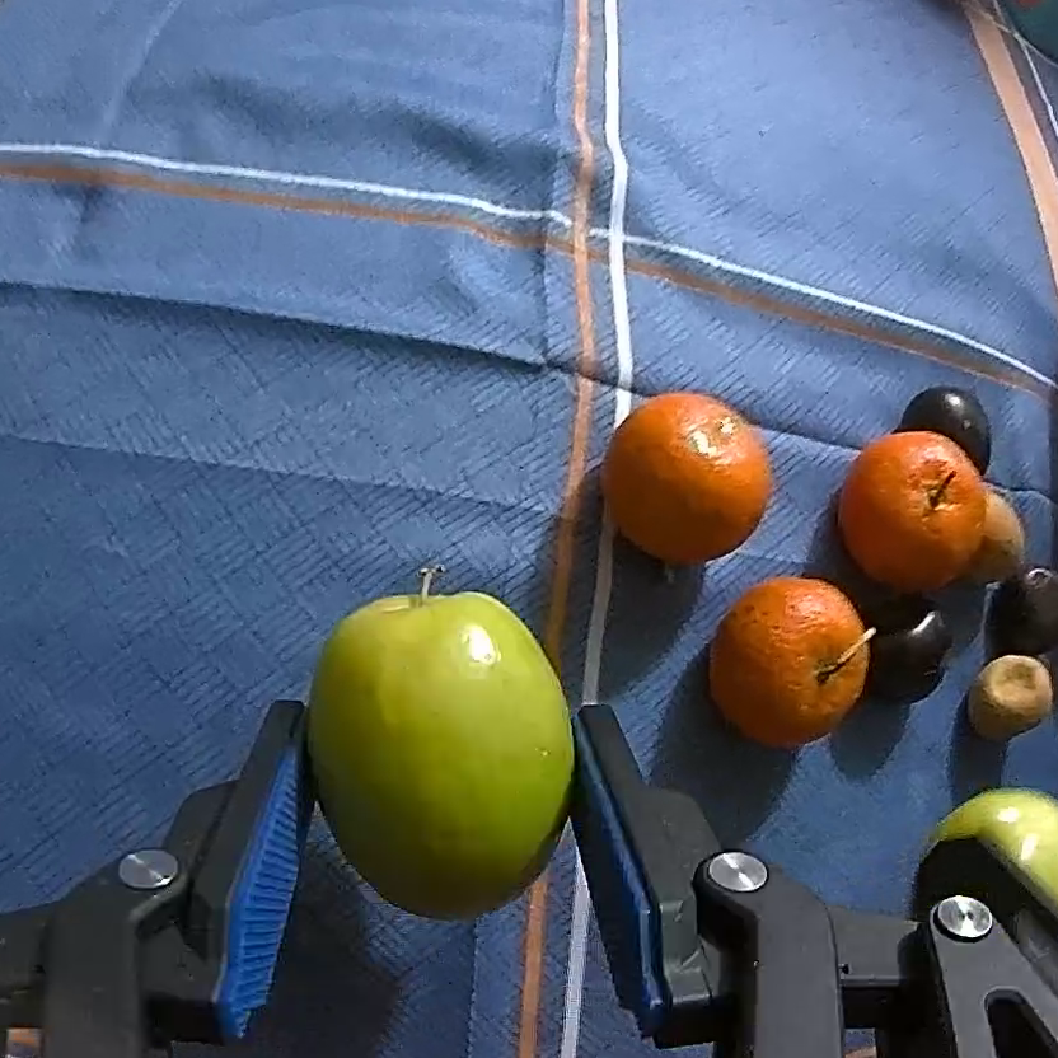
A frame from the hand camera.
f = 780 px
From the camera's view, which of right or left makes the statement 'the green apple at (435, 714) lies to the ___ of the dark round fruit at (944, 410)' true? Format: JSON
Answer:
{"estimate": "left"}
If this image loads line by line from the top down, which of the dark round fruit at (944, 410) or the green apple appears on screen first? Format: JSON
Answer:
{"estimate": "the dark round fruit"}
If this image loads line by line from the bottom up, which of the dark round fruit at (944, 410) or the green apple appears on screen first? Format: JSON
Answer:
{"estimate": "the green apple"}
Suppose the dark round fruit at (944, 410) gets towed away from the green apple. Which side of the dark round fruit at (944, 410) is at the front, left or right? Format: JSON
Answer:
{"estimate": "right"}
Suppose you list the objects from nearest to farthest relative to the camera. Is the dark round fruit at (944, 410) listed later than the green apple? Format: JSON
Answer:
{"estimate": "yes"}
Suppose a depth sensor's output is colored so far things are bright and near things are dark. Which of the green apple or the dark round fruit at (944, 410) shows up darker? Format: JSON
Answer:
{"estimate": "the green apple"}
